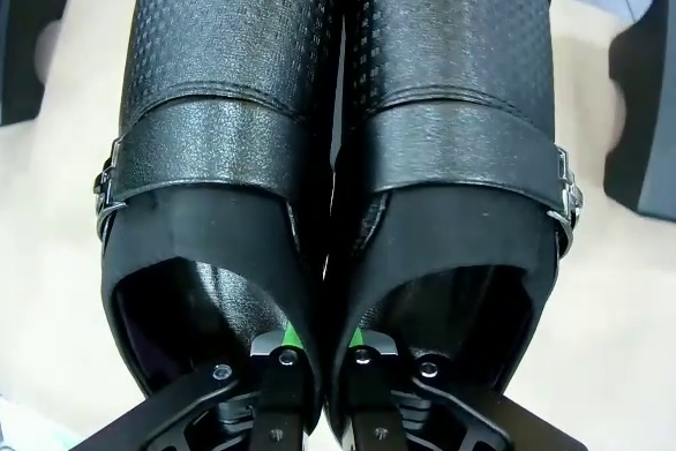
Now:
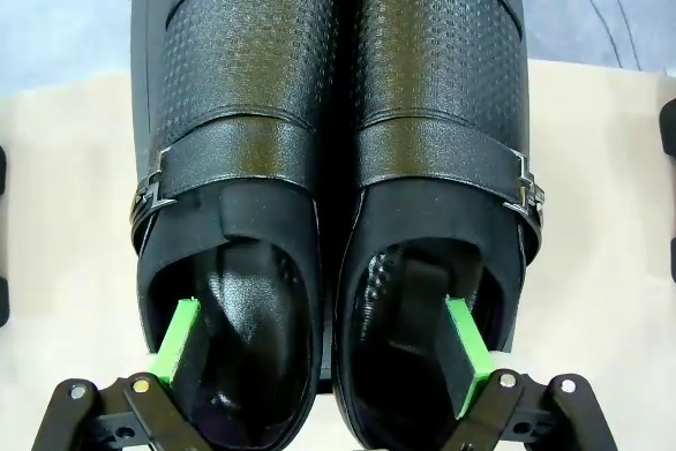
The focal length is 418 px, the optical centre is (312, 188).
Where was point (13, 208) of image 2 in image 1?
[63, 34]
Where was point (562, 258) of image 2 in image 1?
hidden
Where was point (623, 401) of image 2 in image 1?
hidden
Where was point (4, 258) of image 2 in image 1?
[46, 70]
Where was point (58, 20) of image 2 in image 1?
out of view
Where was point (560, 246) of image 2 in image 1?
hidden
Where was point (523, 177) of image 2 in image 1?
on the gripper
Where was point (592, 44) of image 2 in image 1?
hidden
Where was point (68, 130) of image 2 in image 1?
out of view
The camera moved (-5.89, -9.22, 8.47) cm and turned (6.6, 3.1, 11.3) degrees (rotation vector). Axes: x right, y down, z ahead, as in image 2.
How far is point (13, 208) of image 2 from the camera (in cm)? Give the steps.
Match in image 1: (63, 34)
Lens distortion: too large to triangulate
Depth ≈ 31.2 cm
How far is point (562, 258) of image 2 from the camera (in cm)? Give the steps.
Match in image 1: hidden, so can't triangulate
Depth ≈ 27.5 cm
